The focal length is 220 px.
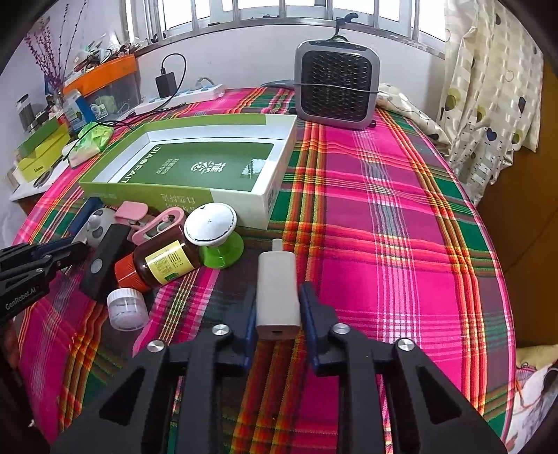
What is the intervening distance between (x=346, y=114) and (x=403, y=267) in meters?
0.223

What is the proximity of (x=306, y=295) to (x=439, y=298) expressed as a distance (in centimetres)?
10.5

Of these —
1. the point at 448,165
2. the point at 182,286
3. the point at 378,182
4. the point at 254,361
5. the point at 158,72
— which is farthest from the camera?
the point at 158,72

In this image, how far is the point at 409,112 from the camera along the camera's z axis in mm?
347

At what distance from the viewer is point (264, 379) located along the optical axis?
9.6 centimetres

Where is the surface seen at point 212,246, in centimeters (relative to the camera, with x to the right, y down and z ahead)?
(-4.1, 0.7, 13.2)

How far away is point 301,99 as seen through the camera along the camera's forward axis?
0.259 meters

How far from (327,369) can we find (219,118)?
11.04 inches

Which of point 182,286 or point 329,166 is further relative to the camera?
point 329,166

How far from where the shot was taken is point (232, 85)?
563 mm

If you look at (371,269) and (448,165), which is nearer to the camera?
(371,269)

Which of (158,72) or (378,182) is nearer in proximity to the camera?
(378,182)

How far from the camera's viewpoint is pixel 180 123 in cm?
25.5

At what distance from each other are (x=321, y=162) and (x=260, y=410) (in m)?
0.224

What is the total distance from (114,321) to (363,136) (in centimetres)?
34.3

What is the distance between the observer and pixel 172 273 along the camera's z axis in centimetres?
12.1

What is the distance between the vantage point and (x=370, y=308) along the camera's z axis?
119mm

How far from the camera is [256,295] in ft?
0.335

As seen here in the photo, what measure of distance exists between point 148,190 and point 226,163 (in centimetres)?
9.2

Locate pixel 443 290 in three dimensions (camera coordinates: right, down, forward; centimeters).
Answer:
(12.4, 4.2, 12.0)

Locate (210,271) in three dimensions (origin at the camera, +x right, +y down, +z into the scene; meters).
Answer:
(-0.046, 0.025, 0.140)

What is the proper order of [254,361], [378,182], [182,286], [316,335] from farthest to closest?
[378,182] → [182,286] → [254,361] → [316,335]

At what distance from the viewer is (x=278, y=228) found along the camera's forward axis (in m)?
0.162
